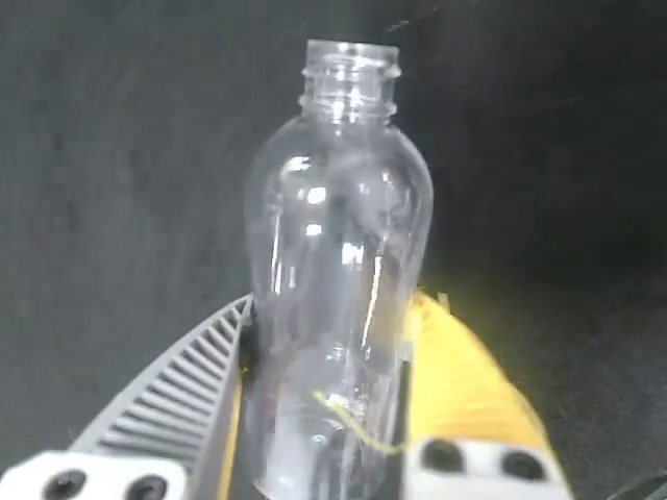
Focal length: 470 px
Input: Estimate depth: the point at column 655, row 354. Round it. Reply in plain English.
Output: Measured from the camera, the point at column 655, row 354 is 5 in away.
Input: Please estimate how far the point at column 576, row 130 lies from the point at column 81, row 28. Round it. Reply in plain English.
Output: The direct distance between the point at column 576, row 130 and the point at column 81, row 28 works out to 5 in.
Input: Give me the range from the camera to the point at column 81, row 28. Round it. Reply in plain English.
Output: Relative to the camera, the point at column 81, row 28 sits at a depth of 5 in.
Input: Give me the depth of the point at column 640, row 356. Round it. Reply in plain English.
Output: The camera is separated from the point at column 640, row 356 by 5 in.
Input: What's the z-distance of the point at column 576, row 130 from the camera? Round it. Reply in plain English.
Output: Seen from the camera, the point at column 576, row 130 lies at a depth of 5 in.
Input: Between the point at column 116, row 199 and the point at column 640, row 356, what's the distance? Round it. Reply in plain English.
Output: The point at column 116, row 199 and the point at column 640, row 356 sit about 6 in from each other.
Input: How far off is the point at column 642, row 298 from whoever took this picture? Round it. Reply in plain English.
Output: The point at column 642, row 298 is at a depth of 5 in.
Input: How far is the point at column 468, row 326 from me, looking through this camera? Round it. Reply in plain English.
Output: In camera coordinates, the point at column 468, row 326 has a depth of 5 in.
